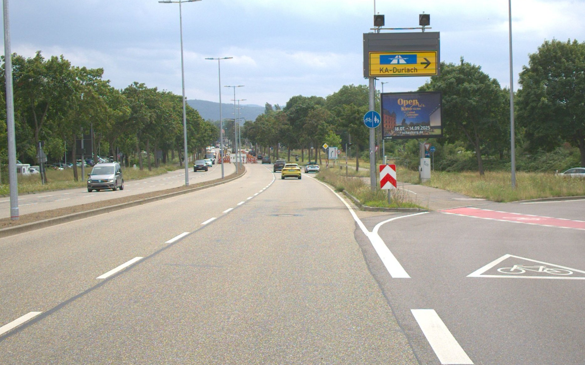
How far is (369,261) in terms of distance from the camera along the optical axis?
1633 centimetres

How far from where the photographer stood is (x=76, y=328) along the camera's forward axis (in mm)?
9689

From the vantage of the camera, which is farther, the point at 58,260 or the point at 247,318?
the point at 58,260

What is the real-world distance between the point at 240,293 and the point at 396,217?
56.2 ft

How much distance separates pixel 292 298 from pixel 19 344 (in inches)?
145

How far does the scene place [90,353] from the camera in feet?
27.9

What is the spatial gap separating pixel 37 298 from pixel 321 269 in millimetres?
4530

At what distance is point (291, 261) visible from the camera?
1603 centimetres

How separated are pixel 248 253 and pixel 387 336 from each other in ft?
27.7

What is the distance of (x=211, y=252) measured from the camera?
694 inches

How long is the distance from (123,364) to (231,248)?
1056cm

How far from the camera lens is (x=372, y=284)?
13356 millimetres

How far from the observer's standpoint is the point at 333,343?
902cm

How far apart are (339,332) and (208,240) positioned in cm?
1064

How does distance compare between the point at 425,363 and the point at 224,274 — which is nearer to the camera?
the point at 425,363

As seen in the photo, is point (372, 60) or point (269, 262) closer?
point (269, 262)

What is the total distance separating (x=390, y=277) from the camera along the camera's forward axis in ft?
46.2

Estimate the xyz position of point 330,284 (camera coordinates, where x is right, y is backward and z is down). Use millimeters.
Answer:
(476, -13262, 1244)

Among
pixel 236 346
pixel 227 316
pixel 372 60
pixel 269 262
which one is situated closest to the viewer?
pixel 236 346

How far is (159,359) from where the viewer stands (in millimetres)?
8339

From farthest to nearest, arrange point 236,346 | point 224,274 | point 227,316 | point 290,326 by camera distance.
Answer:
1. point 224,274
2. point 227,316
3. point 290,326
4. point 236,346

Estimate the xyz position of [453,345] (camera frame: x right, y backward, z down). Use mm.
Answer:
(1340, -8958, 1350)

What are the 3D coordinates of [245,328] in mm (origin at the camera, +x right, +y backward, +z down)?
(-429, -9767, 1319)
